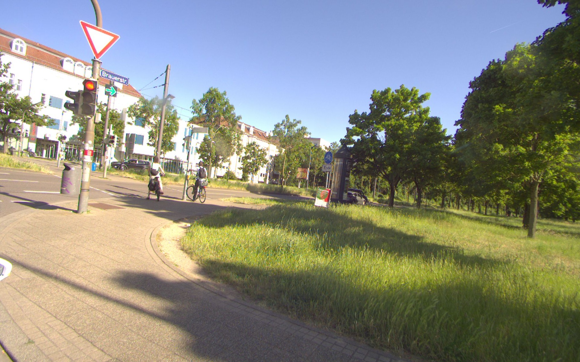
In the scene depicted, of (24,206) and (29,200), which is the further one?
(29,200)

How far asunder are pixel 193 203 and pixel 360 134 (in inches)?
663

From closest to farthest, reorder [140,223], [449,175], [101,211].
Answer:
[140,223]
[101,211]
[449,175]

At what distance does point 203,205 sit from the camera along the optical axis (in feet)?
42.1

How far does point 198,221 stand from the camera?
8.20 meters

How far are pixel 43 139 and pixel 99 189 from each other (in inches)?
1788

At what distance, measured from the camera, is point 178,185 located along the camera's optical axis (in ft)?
74.6

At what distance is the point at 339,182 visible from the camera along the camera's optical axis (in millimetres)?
25621

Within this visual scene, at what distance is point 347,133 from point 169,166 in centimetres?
4592

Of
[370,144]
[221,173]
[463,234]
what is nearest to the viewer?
[463,234]

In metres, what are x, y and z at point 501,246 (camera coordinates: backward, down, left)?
(-10.54, 1.93, -7.41)

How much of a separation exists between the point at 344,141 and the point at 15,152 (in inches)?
1678

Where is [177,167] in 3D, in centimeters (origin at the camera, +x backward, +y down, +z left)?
(-6290, -446, 2403)

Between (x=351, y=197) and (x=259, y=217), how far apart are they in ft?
84.8

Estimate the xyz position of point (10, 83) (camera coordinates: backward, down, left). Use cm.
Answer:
(-4388, -1494, 4130)

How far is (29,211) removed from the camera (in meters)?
7.03

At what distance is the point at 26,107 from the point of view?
37.4m

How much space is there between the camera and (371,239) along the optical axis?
7648 mm

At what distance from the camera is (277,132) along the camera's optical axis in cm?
3405

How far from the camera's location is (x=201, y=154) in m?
55.9

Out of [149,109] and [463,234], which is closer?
[463,234]

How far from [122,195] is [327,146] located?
106 feet

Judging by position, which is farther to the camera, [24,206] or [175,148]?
[175,148]
